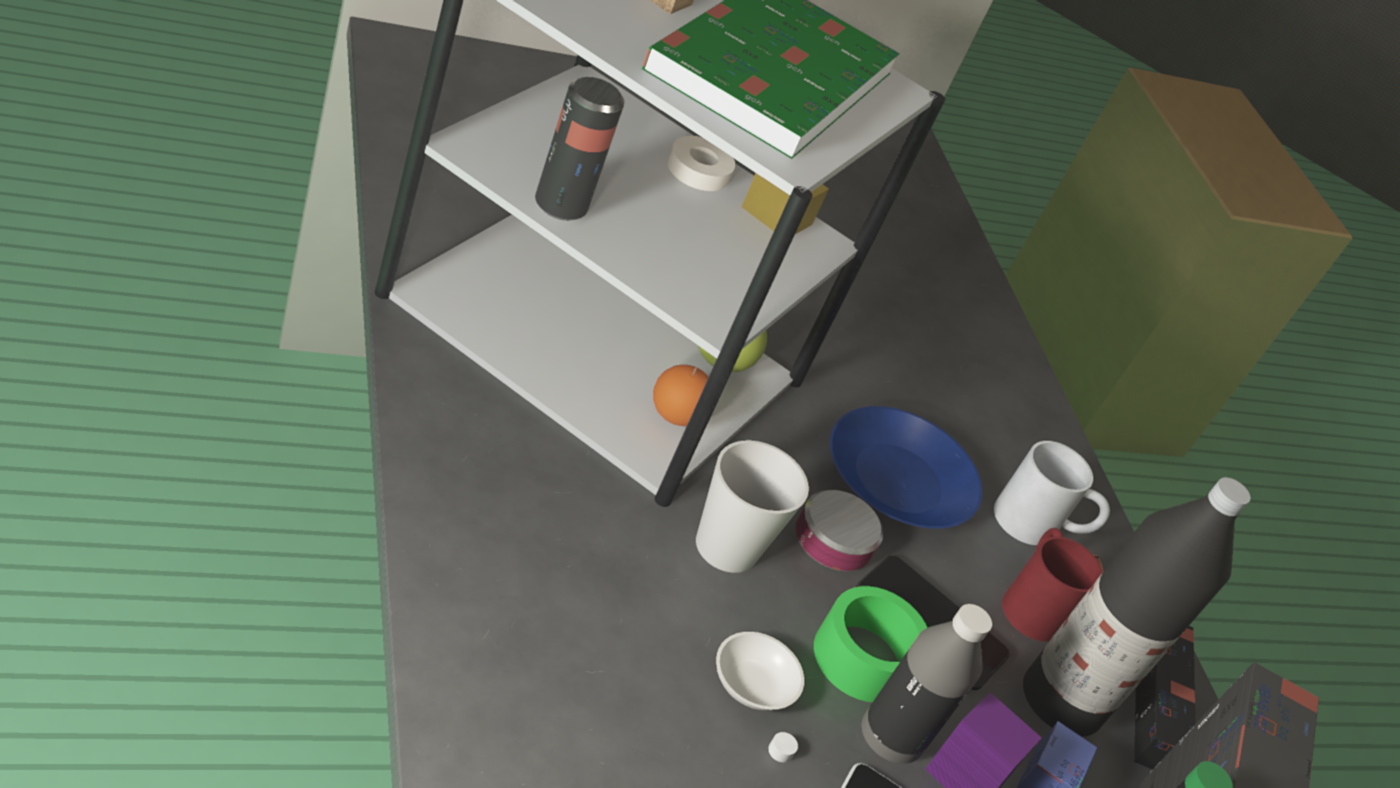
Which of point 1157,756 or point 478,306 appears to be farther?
point 478,306

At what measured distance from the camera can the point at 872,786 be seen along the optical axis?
1325 mm

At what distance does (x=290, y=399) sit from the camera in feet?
7.434

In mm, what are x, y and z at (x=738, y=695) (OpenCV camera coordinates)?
(34, 266, 1330)

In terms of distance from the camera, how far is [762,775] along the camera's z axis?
51.41 inches

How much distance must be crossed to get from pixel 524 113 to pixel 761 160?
1.245 ft

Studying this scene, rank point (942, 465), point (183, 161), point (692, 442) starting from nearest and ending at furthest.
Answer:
1. point (692, 442)
2. point (942, 465)
3. point (183, 161)

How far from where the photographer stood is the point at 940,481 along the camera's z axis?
165.7 cm

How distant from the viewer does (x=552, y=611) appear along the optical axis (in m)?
1.361

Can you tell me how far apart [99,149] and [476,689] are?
1.638 metres

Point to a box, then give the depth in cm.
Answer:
[1165,703], 146.7 cm

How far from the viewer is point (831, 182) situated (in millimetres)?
2038

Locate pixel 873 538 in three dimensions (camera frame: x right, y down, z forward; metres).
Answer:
(0.174, 0.145, 1.512)

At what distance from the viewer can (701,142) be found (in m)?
1.588

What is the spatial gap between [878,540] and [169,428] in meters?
1.138

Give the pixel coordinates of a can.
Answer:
[579,148]

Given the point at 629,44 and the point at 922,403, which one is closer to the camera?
the point at 629,44

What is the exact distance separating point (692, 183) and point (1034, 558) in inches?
20.27

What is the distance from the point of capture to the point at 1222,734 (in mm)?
1278
